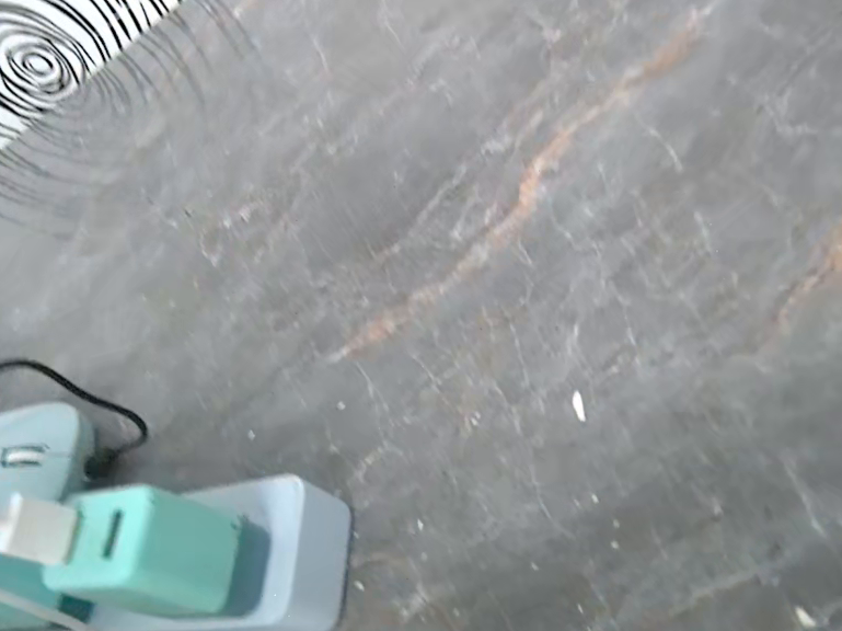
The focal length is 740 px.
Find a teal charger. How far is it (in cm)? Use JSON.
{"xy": [156, 547], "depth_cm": 19.3}
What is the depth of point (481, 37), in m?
0.314
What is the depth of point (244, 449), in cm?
29.5
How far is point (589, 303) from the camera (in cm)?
23.4
